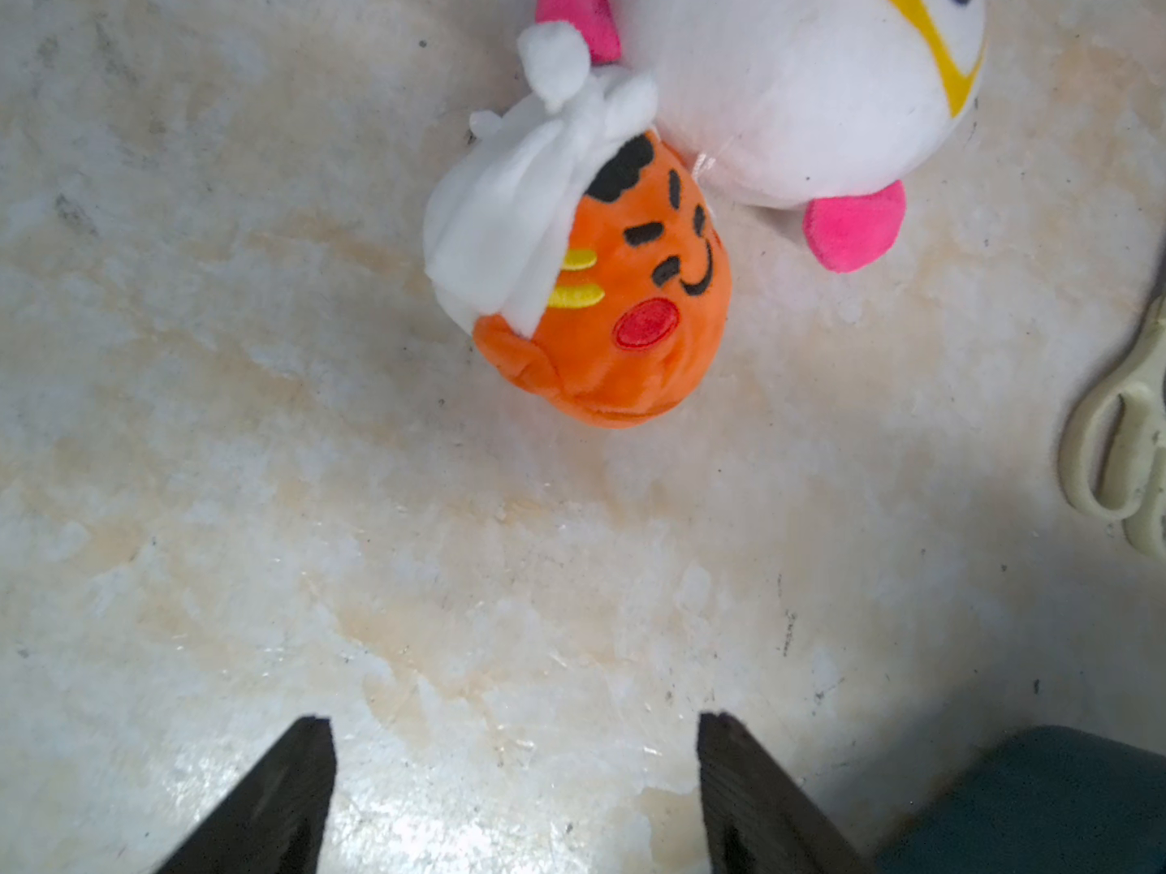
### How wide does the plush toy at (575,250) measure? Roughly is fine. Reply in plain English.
I'd estimate 3 in.

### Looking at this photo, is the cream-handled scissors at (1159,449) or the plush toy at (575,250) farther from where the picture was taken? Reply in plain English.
The cream-handled scissors lies farther out.

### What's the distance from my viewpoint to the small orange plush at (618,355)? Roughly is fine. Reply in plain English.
Around 6 in.

